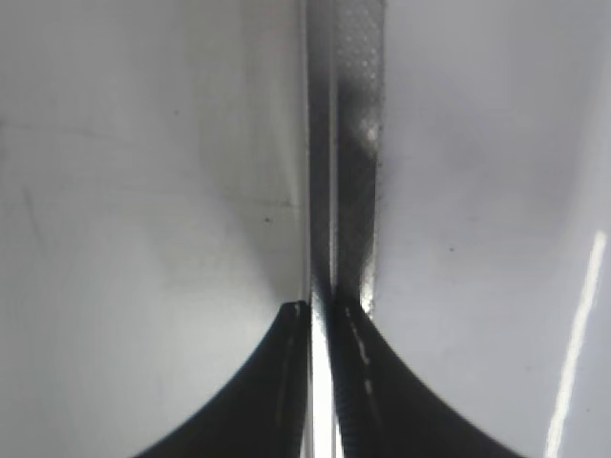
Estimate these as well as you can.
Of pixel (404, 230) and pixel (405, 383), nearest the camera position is pixel (405, 383).
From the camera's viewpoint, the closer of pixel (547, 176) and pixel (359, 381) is pixel (359, 381).
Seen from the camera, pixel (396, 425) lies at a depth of 68 mm.
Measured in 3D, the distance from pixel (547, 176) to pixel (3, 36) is 122 mm.
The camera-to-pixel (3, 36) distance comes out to 92 mm.
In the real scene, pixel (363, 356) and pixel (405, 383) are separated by 10 mm, point to point.
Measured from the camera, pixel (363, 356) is 88 mm away.
